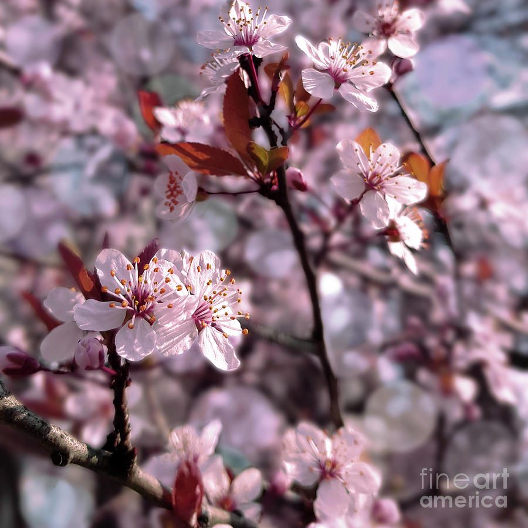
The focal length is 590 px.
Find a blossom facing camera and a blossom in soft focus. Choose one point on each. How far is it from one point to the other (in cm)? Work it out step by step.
Blossom facing camera: pixel (134, 301), depth ≈ 11.4 cm
Blossom in soft focus: pixel (208, 311), depth ≈ 12.0 cm
Gap across the image ≈ 1.4 cm
Depth gap = 12.0 - 11.4 = 0.6 cm
Distance = √(gap across the image² + depth gap²) = √(1.4² + 0.6²) = 1.5 cm
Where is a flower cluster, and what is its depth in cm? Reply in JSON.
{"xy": [166, 305], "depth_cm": 11.1}
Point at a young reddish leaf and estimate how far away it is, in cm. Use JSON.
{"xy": [236, 115], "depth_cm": 12.2}
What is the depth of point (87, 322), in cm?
10.8
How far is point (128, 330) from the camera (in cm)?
10.9
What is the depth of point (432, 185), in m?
0.152
